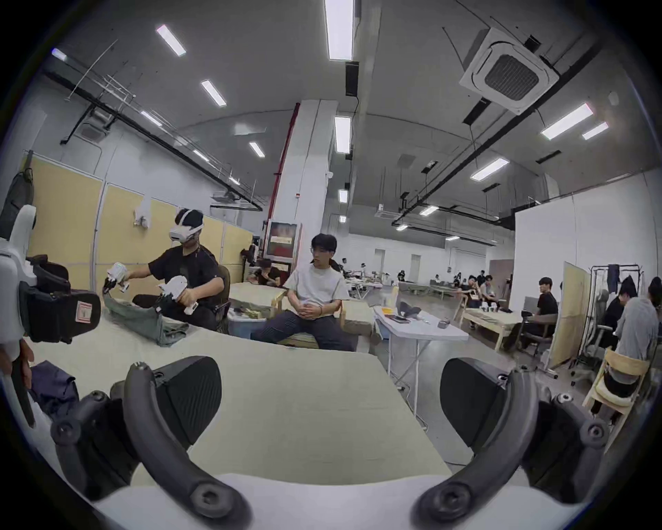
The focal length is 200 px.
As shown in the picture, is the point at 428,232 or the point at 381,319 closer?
the point at 381,319

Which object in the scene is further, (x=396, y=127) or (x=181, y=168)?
(x=181, y=168)

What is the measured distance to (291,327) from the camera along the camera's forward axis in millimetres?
1290

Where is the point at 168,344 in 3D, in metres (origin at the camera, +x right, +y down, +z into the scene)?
(-0.786, 0.383, 0.681)

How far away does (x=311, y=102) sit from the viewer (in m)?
4.071

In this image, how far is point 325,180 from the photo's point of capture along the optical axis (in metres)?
4.152

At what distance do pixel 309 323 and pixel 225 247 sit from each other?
223.9 cm

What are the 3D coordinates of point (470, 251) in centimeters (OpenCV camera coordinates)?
(737.7, -77.2, 873.0)

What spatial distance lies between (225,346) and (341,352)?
63.0 cm

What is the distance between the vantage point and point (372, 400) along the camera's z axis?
621mm

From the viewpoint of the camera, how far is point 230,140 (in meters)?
5.977

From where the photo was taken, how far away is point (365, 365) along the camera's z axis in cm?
90.5

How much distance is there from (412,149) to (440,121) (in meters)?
1.743

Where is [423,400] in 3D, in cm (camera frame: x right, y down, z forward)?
(75.7, 111.1, 124.9)

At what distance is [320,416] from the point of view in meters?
0.512

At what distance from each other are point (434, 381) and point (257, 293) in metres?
2.258

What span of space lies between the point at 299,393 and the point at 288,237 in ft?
11.538

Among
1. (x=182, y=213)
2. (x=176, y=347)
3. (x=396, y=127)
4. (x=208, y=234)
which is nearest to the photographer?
(x=176, y=347)

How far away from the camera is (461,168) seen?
3.640 metres

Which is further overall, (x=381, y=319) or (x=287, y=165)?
(x=287, y=165)

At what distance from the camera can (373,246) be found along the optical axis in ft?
30.589

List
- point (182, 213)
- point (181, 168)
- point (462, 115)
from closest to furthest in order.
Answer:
point (182, 213), point (462, 115), point (181, 168)

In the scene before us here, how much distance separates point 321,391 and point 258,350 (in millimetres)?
421
